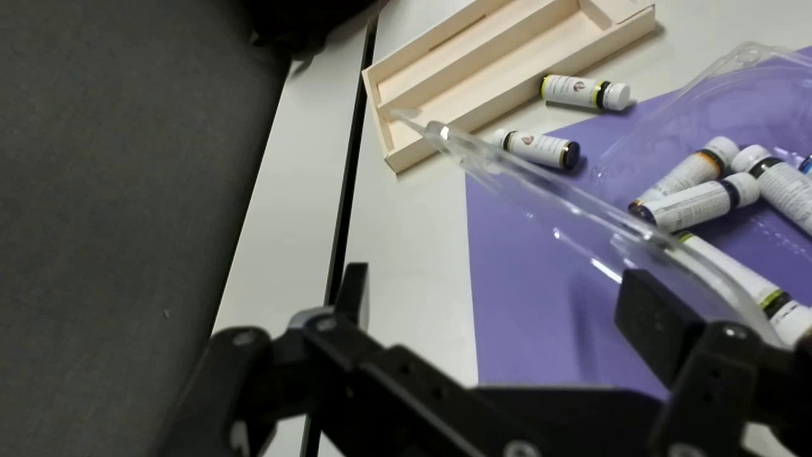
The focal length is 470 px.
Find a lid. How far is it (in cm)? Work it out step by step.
Location: (753, 153)
Endpoints: (732, 169), (764, 147)
Size in the image = √((764 - 732)² + (169 - 147)²) = 39 px
Real size ≈ 2.5 cm
Depth = focal length · real size / size in the image = 470 · 2.5 / 39 = 30.1 cm
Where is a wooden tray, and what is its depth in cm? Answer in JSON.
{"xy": [466, 72], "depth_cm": 52.9}
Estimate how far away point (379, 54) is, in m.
0.666
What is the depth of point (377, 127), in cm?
52.7
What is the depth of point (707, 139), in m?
0.353
